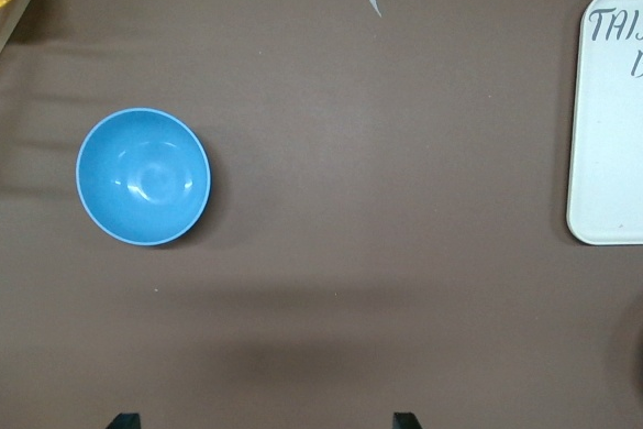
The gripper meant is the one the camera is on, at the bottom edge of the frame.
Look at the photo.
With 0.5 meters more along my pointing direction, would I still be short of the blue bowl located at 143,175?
No
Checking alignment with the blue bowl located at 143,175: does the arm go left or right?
The answer is left.
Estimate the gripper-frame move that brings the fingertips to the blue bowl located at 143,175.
Shift 0.152 meters to the left, 0.128 meters up and 0.303 meters forward.
